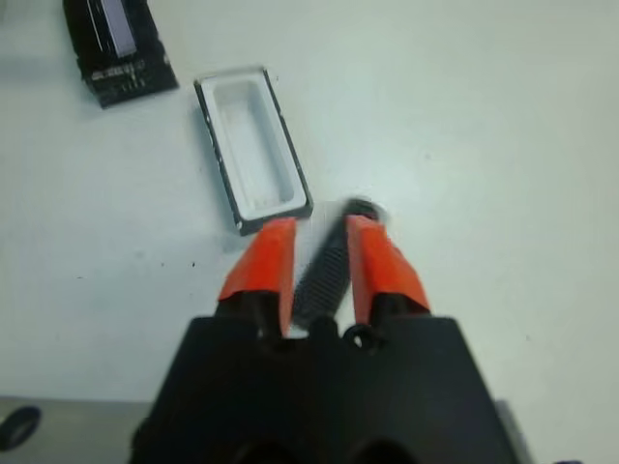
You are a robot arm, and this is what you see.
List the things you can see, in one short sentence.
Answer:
I can see my orange-fingered gripper, a dark elongated object, a white rectangular object with a black edge, and a black object at the top left, on a white surface.
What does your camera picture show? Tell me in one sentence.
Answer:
My gripper's two orange fingers are positioned around a dark, elongated object on a white surface, with a white, black-edged rectangular object and a black object nearby.
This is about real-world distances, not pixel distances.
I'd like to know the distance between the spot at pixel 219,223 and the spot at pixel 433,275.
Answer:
15.1 centimetres
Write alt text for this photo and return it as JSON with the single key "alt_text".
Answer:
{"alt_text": "View past a gripper with orange fingers to a dark oblong item, a white rectangular item with a dark rim and a black item on a white surface."}
